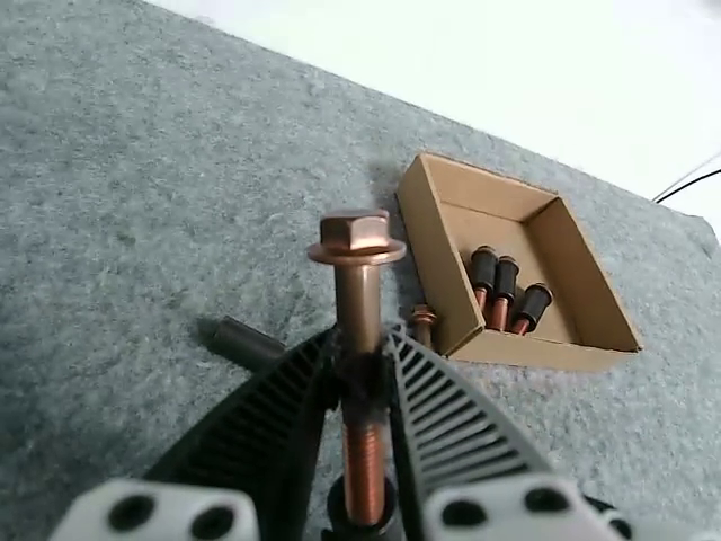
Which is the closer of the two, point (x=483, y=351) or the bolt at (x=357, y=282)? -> the bolt at (x=357, y=282)
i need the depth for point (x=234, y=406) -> roughly 100 mm
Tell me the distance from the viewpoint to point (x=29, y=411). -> roughly 200 mm
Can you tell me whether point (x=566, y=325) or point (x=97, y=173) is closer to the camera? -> point (x=97, y=173)
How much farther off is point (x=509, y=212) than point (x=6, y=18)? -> roughly 125 mm
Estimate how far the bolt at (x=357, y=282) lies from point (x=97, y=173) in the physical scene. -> roughly 238 mm
